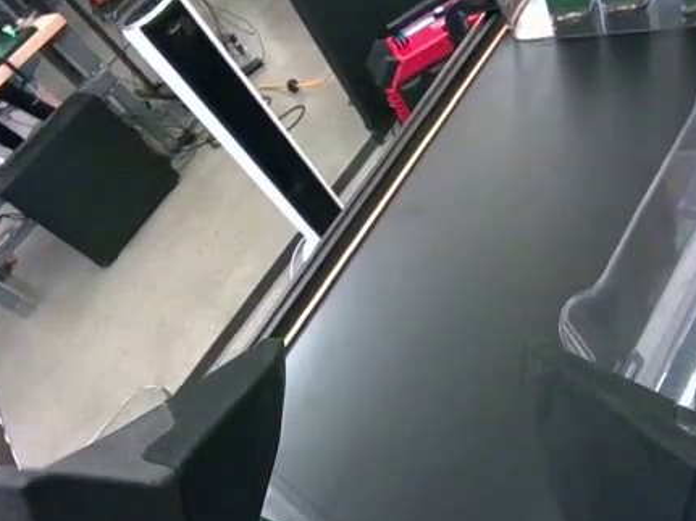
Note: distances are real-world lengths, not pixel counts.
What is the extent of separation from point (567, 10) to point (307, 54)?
247.5cm

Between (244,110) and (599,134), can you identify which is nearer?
(599,134)

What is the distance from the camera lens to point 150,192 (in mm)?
2569

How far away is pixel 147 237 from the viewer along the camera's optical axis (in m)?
2.509

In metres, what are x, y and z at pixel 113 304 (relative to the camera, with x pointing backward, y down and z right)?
(-2.331, 0.195, -1.042)

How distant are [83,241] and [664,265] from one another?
8.201ft

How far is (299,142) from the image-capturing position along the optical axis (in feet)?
7.669

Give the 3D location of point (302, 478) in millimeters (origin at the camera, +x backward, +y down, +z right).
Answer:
(-403, 169, -35)

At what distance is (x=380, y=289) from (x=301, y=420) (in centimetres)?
13.3

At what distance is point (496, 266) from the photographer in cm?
42.6

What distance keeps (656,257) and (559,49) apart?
30.5 cm

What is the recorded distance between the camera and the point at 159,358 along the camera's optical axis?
6.427 ft

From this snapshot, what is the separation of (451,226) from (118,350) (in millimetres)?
1970

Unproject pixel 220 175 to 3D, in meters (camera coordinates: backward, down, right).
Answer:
(-2.517, -0.409, -0.610)

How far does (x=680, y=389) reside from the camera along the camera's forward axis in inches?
12.14

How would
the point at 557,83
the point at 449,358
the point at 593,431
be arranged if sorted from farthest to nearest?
the point at 557,83 → the point at 449,358 → the point at 593,431

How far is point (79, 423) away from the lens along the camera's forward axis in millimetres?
1971

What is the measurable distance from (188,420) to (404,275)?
407 mm

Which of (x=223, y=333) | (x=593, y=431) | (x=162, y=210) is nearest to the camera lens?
(x=593, y=431)

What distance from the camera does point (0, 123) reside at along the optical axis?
290.1cm

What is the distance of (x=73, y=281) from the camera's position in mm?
2624

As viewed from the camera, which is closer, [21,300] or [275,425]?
[275,425]

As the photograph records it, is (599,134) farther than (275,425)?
Yes
